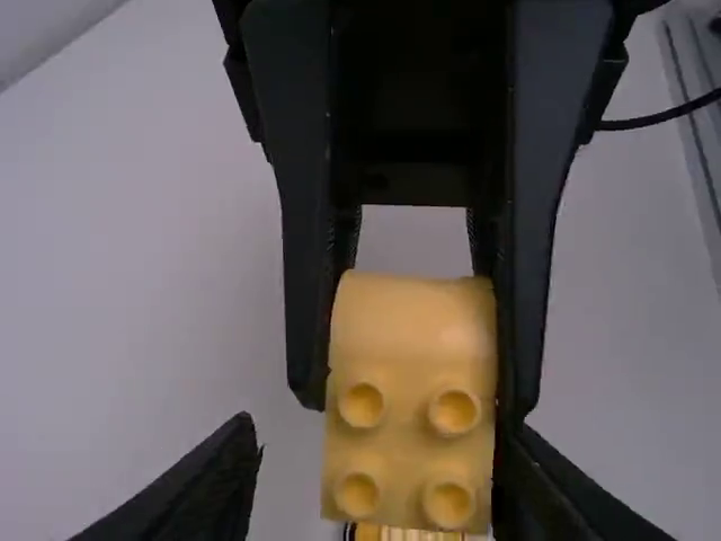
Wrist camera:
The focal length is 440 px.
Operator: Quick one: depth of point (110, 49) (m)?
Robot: 0.450 meters
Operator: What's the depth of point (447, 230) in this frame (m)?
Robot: 0.381 meters
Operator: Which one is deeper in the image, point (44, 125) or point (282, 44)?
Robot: point (44, 125)
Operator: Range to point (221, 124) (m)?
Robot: 0.410 meters
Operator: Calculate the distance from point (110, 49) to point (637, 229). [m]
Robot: 0.561 meters
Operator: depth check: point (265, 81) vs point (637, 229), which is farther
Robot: point (637, 229)
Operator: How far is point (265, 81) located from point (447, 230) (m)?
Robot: 0.310 meters
